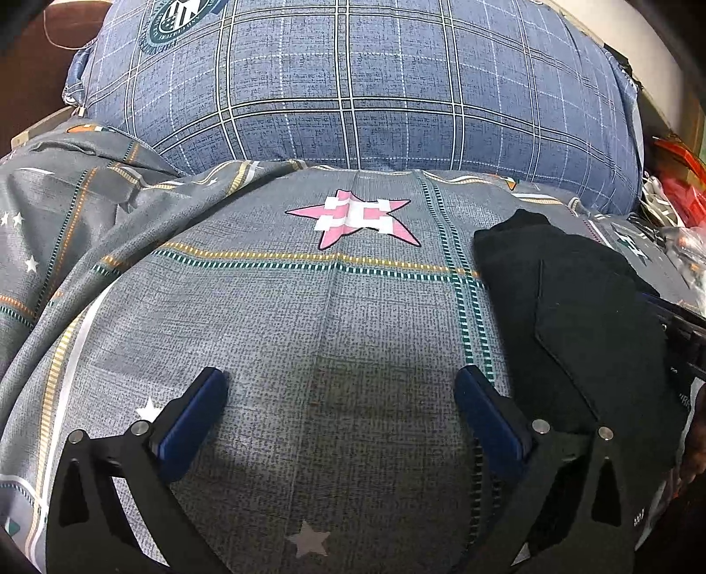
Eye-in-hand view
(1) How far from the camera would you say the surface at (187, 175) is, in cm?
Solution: 32.2 cm
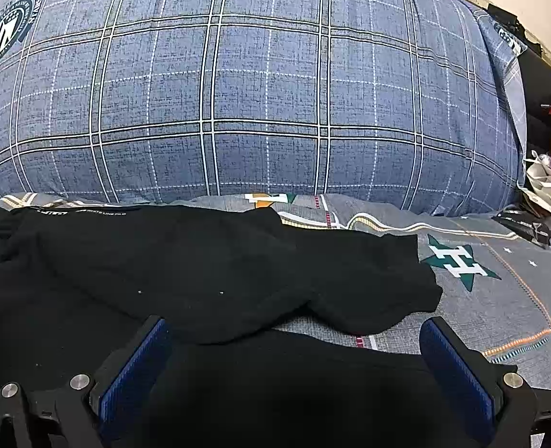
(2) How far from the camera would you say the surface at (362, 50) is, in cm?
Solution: 37.1 cm
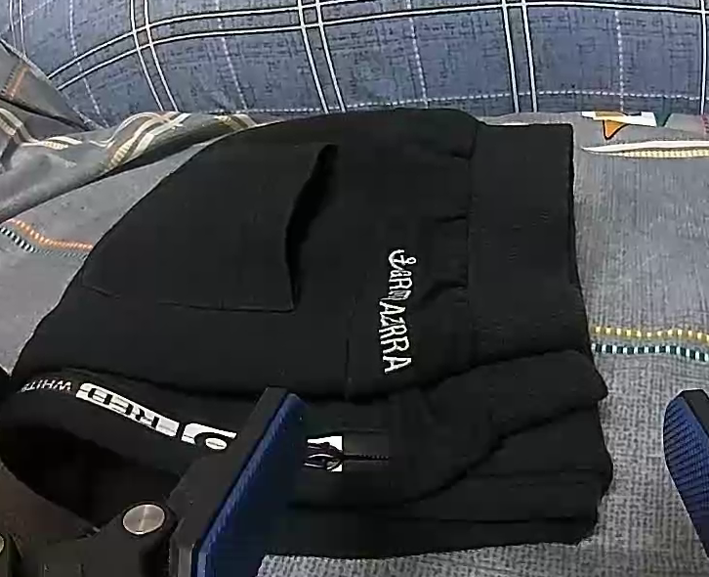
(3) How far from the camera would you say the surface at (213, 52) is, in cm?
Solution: 46.3 cm
